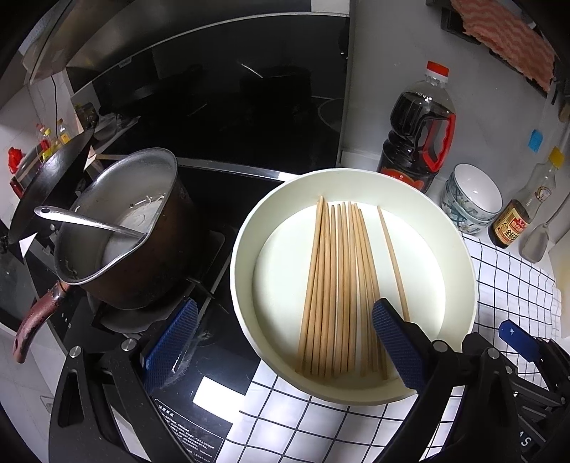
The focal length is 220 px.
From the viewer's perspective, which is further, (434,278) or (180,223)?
(434,278)

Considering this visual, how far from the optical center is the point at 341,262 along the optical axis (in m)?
0.270

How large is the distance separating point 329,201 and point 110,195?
1.090ft

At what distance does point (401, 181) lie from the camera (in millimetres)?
277

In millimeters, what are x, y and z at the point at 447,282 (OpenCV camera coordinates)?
(223, 61, 237)

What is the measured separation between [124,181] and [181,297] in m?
0.188

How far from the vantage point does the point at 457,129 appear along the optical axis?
265 mm

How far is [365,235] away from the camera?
290 millimetres

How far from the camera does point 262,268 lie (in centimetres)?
27.0

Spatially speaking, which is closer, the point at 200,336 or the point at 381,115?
the point at 200,336

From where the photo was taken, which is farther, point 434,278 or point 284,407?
point 434,278

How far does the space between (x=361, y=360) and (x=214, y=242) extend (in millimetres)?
256

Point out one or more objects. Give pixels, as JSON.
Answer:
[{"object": "saucepan", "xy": [135, 228]}]

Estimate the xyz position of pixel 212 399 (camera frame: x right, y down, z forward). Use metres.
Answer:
(-0.083, 0.184, 0.191)

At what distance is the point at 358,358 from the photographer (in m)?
0.205

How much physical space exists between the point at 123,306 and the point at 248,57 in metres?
0.360

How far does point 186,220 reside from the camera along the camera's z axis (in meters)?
0.215

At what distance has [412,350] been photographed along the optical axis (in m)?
0.065
